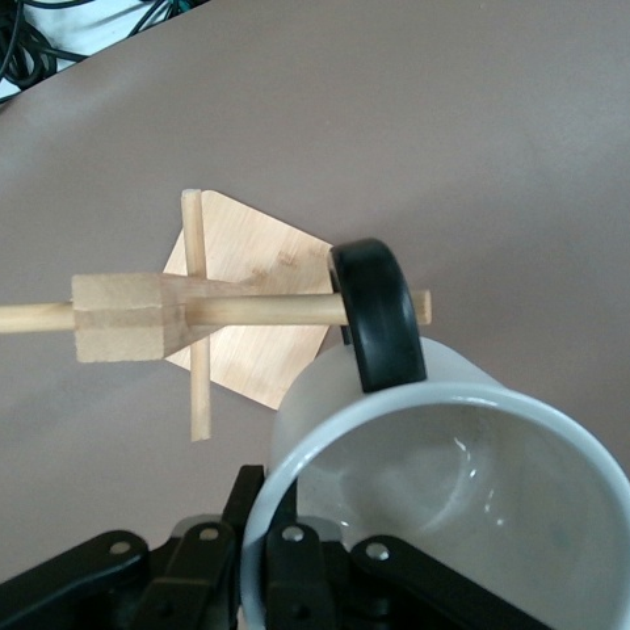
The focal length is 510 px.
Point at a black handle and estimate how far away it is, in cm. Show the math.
Location: (379, 315)
Edges: (359, 241), (398, 385)
Span in the image = √((398 − 359)² + (385 − 241)²) = 149 px
Actual span ≈ 3.8 cm
Depth = focal length × actual span / span in the image = 510 × 3.8 / 149 = 13.0 cm
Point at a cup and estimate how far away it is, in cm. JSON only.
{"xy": [450, 499], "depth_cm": 18.9}
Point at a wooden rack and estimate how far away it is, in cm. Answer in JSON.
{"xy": [187, 315], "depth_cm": 17.0}
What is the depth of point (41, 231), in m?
0.481
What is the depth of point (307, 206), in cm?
47.8
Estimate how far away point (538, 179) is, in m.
0.475
